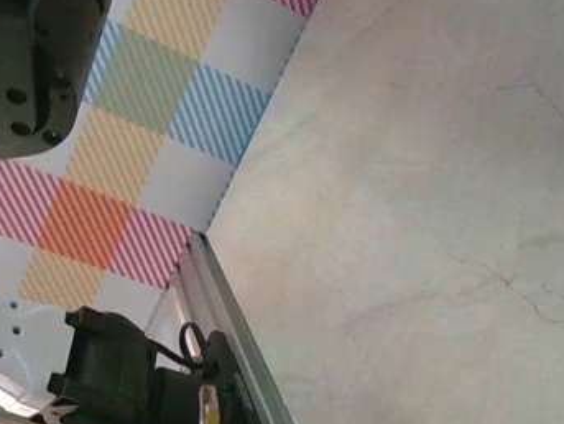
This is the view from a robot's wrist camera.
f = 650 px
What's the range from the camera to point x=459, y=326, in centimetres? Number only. 31.3
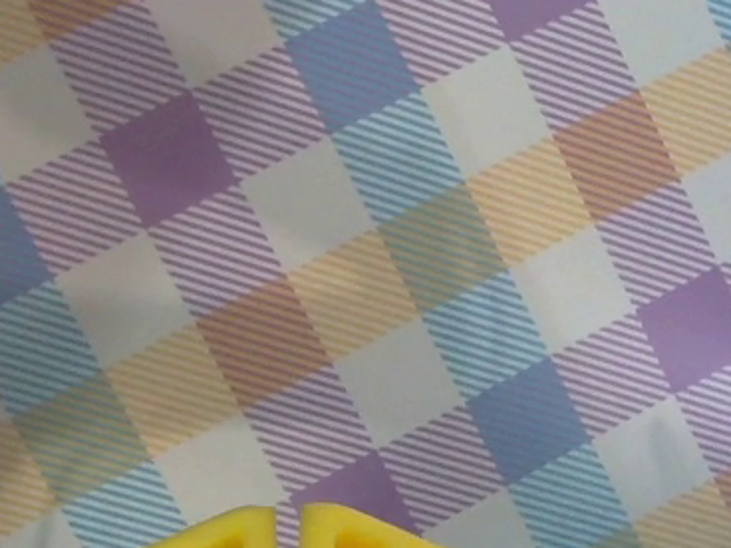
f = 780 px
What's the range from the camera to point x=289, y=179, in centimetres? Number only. 66.4
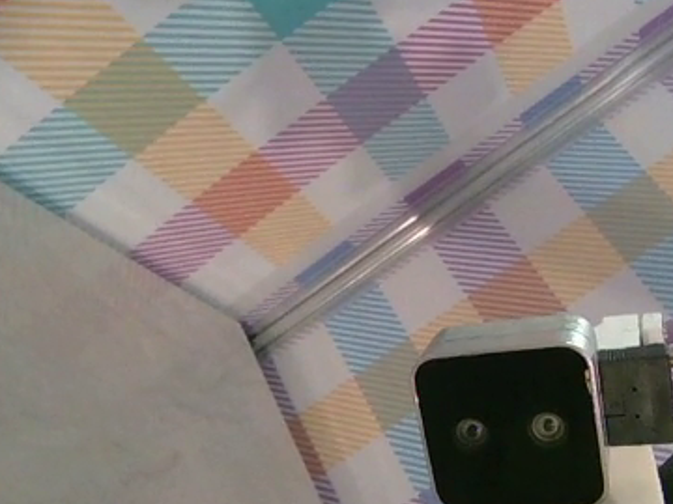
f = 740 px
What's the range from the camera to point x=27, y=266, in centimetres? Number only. 58.8
